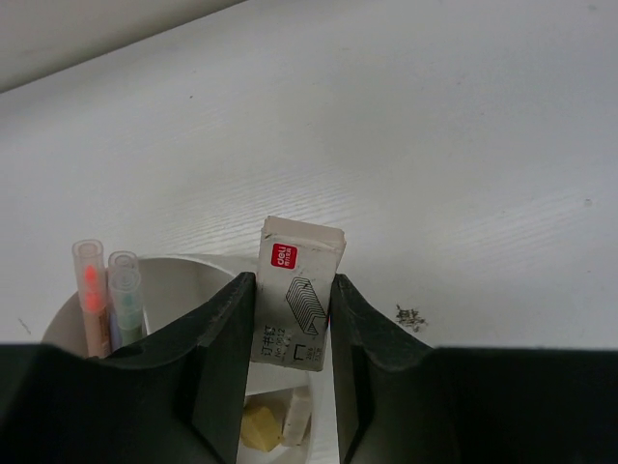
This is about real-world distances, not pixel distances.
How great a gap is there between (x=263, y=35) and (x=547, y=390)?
0.296 m

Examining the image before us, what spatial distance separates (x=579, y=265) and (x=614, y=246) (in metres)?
0.024

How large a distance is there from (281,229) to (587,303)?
0.223 meters

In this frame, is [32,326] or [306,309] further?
[32,326]

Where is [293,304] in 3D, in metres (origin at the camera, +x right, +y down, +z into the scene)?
(-0.004, 0.024, 0.137)

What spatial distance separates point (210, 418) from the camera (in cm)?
8.3

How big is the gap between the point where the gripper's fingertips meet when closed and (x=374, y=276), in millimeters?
123

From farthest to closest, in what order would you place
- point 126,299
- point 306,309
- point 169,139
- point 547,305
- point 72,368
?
point 169,139, point 547,305, point 126,299, point 306,309, point 72,368

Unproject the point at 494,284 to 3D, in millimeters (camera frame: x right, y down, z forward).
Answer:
(126, 31, 249)

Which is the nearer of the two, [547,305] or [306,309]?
[306,309]

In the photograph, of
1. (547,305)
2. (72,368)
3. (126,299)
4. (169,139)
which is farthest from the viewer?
(169,139)

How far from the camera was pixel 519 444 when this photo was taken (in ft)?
0.095

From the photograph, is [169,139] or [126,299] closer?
[126,299]

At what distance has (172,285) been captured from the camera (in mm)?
191

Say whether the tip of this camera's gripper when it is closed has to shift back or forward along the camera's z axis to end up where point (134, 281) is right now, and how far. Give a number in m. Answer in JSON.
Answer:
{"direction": "forward", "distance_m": 0.038}

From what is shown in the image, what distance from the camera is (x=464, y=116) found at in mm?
255

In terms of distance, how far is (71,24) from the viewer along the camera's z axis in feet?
0.853

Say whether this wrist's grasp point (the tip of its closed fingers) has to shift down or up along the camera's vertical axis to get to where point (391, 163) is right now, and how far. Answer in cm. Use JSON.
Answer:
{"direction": "up", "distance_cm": 6.8}

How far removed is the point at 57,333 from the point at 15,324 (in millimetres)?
147

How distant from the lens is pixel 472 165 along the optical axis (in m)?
0.253

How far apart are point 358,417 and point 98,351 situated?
7.07 inches

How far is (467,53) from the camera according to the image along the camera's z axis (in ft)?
0.837

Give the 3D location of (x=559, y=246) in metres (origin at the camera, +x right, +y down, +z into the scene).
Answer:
(0.167, 0.006, 0.245)

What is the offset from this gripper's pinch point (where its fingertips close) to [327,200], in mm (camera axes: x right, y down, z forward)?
(21, -43, 117)

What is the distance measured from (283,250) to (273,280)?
0.039ft

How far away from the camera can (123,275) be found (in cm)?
18.7

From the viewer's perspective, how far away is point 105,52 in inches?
11.66
